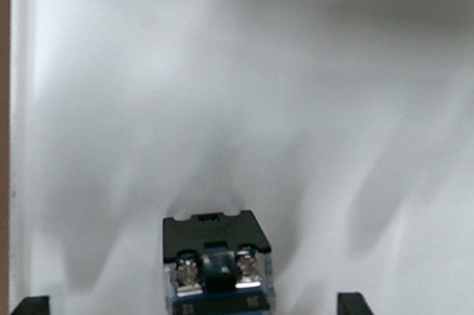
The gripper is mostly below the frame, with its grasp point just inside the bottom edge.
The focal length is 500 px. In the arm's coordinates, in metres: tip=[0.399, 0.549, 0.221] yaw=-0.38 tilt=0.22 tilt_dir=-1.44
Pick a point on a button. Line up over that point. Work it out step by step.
Button: at (217, 310)
Where the gripper would land: (194, 305)
Gap right in the image ~ 0.006 m
Gap up in the image ~ 0.015 m
Image right, in the arm's axes = (cos(yaw), sin(yaw)) = (cos(-0.38), sin(-0.38)) = (0.929, -0.371)
Image up, in the arm's axes = (-sin(yaw), cos(yaw)) = (0.371, 0.929)
Move = gap right * image right + gap up * image up = 0.006 * (0.929, -0.371) + 0.015 * (0.371, 0.929) = (0.011, 0.012) m
Goal = tip + move = (0.399, 0.549) + (0.011, 0.012) = (0.410, 0.561) m
Distance to move = sqrt(0.011**2 + 0.012**2) = 0.016 m
Lined up before the move (within 0.02 m)? 0.016 < 0.02, so yes
